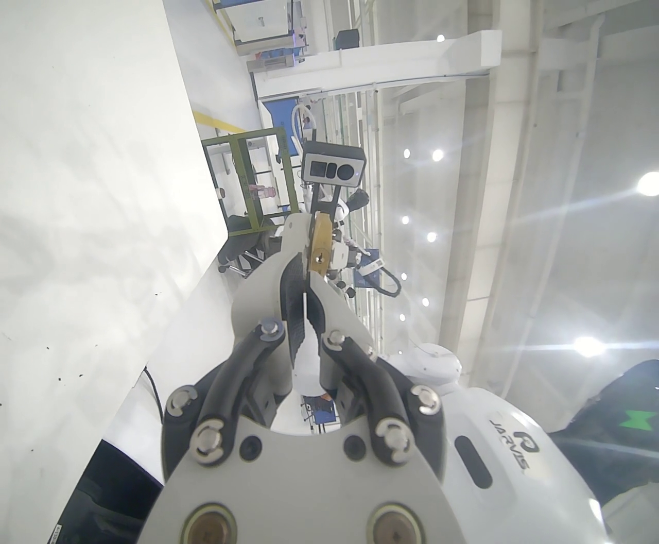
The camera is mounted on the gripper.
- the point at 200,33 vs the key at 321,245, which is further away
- The point at 200,33.
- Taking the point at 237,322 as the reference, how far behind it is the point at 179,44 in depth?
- 1.85 metres.
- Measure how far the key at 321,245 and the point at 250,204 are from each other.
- 1.76 metres.
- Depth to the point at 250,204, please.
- 1.79 metres.
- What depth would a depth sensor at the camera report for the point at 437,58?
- 3.35 metres.
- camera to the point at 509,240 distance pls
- 3.57 metres.
